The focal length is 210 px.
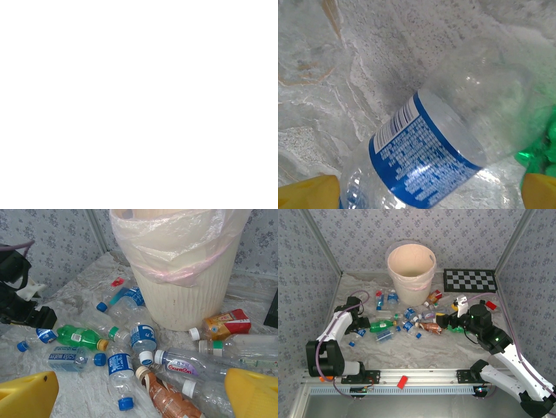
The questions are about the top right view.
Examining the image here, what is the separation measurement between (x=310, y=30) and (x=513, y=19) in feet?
0.459

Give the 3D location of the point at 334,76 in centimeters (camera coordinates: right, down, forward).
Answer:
(-6.2, -2.1, 15.8)

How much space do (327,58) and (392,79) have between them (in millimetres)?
51

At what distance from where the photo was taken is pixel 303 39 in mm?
155

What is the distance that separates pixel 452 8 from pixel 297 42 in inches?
4.48

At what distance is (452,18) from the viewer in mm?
135

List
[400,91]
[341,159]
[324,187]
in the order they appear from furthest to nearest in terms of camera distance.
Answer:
[341,159], [400,91], [324,187]

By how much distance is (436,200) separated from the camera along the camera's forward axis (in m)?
0.108

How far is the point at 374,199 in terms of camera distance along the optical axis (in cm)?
10.9

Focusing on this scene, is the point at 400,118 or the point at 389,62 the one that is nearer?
the point at 400,118

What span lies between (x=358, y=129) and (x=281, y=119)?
6.7 centimetres

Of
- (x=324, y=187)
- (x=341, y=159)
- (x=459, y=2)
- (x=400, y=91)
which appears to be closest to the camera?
(x=324, y=187)

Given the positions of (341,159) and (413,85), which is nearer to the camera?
(413,85)

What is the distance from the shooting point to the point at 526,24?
0.423 ft

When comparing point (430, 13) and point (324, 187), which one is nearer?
point (324, 187)

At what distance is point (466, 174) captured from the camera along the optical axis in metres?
0.101

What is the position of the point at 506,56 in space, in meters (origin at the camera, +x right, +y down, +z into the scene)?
(0.060, -0.032, 0.135)

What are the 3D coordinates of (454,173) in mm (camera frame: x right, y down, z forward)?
(18, 33, 98)

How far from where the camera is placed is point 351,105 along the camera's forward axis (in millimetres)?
162

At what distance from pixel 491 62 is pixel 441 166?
8.0 cm

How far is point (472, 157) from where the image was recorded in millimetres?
97

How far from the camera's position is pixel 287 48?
0.158 m
